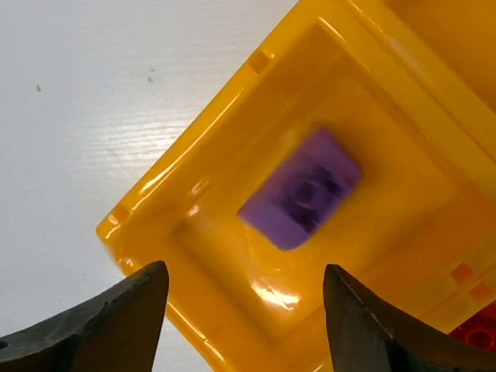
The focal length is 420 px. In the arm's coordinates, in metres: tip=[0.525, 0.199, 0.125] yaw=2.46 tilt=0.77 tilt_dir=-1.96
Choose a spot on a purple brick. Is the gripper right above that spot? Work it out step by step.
Purple brick: pixel (298, 197)
Where the gripper would land: (282, 241)
Error right in the image: about 0.006 m
Error up in the image: about 0.021 m
Image right, in the arm's axes = (cos(yaw), sin(yaw)) = (cos(2.46), sin(2.46)) = (-0.777, 0.630)
Image up, in the arm's axes = (-sin(yaw), cos(yaw)) = (-0.630, -0.777)
Move = error right * image right + error up * image up = 0.006 * (-0.777, 0.630) + 0.021 * (-0.630, -0.777) = (-0.018, -0.013) m
Goal = tip + move = (0.525, 0.199) + (-0.018, -0.013) = (0.507, 0.186) m
Distance to move = sqrt((-0.018)^2 + (-0.013)^2) = 0.022 m
Lined up (within 0.02 m)? 0.022 >= 0.02, so no
